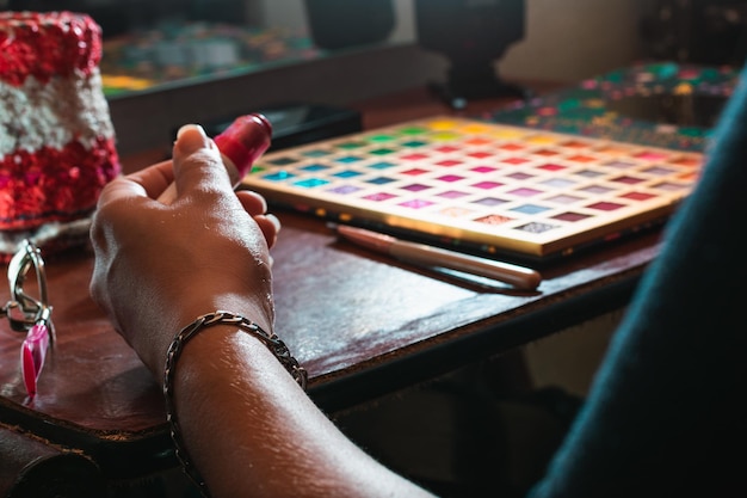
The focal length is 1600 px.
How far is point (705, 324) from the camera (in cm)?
49.7
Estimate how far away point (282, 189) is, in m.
0.993
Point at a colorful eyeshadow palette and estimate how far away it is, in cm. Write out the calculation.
Position in the image: (480, 185)
Edge pixels: (247, 178), (687, 192)
Apparent span = √((687 − 247)² + (192 − 178)²) = 440 px
Physical span ≈ 27.0 cm
Distance = focal length × physical span ÷ apparent span = 1600 × 27.0 ÷ 440 = 98.2 cm
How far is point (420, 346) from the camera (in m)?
0.773
